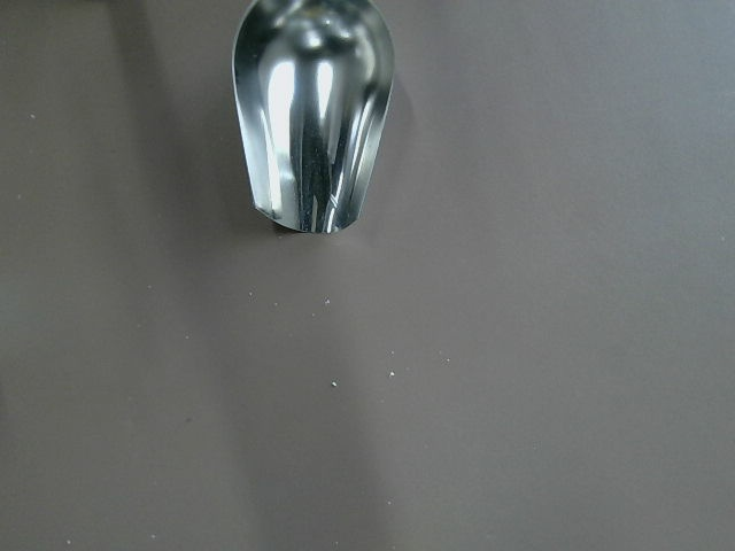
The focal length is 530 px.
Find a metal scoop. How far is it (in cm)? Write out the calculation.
Pixel: (312, 60)
Opposite edges: (239, 116), (384, 116)
Apparent size = 384 - 239 = 145 px
Physical size: about 8.7 cm
Distance from the camera = focal length * physical size / apparent size = 530 * 8.7 / 145 = 31.8 cm
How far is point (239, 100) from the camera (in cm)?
31.7
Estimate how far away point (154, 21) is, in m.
0.358
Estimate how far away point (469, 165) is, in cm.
33.8
